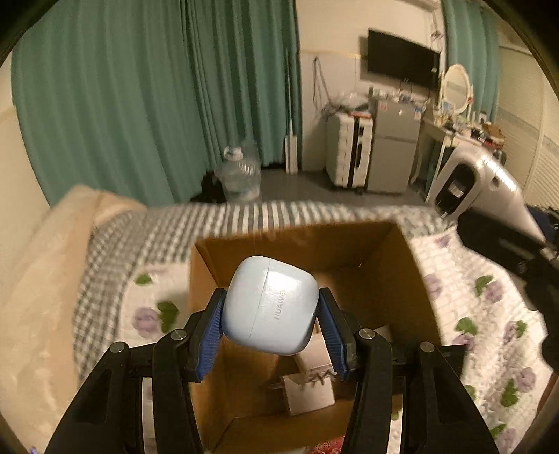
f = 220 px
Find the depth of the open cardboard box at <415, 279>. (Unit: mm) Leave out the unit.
177
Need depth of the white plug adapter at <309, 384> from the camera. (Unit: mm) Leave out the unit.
181
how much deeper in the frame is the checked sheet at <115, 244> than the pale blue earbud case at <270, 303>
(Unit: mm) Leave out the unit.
261
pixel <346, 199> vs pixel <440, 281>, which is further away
pixel <346, 199>
